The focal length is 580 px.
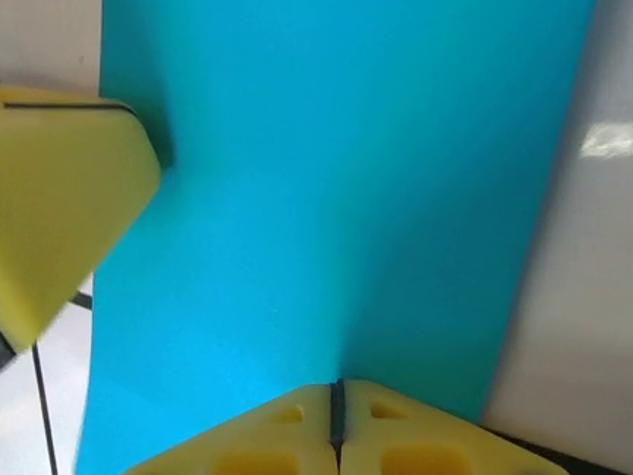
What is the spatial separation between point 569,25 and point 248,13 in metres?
0.049

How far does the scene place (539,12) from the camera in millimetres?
63

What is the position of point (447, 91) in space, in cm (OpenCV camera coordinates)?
(1.7, -1.9, 7.2)

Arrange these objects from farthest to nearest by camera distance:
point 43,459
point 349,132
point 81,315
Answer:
point 43,459
point 81,315
point 349,132

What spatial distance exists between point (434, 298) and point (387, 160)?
0.020m

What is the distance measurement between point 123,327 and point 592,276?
103 millimetres

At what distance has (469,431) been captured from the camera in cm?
7.4

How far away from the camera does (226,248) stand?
0.347 feet

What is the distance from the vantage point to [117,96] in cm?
11.7

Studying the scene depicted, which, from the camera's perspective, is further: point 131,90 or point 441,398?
point 131,90

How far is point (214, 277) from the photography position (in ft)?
0.360

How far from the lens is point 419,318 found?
0.083 meters

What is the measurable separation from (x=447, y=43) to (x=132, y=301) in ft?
0.299

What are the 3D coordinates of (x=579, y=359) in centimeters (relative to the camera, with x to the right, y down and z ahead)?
(3.2, 1.5, 7.1)

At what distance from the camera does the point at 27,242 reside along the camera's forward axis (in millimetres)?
87

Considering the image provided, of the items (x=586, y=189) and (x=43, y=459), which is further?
(x=43, y=459)

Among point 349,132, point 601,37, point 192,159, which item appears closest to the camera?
point 601,37

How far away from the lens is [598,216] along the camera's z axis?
0.215 feet

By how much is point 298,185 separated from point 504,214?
3.3 cm

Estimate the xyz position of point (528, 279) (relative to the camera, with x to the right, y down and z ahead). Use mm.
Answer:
(27, 5, 73)

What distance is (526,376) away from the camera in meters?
0.076

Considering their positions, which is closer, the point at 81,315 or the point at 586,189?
the point at 586,189
